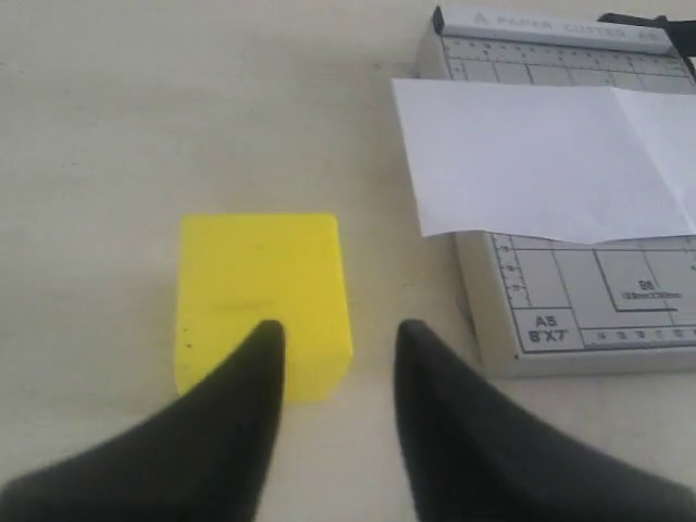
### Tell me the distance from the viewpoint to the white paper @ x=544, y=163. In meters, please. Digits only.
0.289

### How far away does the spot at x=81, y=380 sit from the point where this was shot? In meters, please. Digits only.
0.227

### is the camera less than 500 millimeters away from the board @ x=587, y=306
Yes

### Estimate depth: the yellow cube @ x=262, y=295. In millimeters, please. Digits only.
198

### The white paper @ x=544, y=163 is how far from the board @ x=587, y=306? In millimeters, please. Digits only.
84

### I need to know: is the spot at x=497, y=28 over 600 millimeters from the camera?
No

